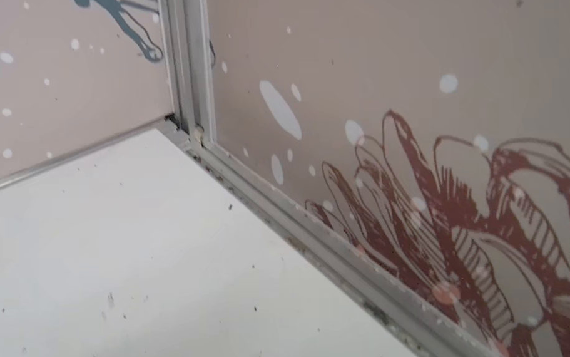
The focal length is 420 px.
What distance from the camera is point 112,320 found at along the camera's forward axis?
0.865 ft

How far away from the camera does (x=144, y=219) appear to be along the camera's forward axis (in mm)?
348

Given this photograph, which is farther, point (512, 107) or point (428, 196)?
point (428, 196)

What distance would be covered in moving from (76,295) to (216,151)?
27.0cm

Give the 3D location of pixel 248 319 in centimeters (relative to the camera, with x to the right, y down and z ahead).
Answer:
(-2.5, 8.8, 27.5)

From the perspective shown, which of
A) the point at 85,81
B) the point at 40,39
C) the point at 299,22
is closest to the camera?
the point at 299,22

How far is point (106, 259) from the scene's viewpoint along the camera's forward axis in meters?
0.308

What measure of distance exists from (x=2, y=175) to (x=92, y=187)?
124 millimetres

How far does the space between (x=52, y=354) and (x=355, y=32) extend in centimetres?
28.8

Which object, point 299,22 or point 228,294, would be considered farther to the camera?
point 299,22

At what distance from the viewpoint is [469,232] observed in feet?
1.004

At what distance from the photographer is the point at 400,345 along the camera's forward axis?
268 mm

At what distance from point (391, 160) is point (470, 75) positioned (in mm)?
79

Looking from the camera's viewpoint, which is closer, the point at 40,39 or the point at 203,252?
the point at 203,252

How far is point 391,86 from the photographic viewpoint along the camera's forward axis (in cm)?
31.3

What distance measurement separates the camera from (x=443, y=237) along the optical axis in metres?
0.323

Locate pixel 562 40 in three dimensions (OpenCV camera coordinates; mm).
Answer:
(122, -56, 236)

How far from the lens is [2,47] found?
0.374 metres

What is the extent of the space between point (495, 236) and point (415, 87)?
0.327 ft

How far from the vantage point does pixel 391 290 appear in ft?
1.195

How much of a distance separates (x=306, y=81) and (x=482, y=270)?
0.613 ft

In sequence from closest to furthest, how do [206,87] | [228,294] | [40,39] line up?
[228,294] → [40,39] → [206,87]

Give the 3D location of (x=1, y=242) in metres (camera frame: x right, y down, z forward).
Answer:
(-0.239, 0.049, 0.315)
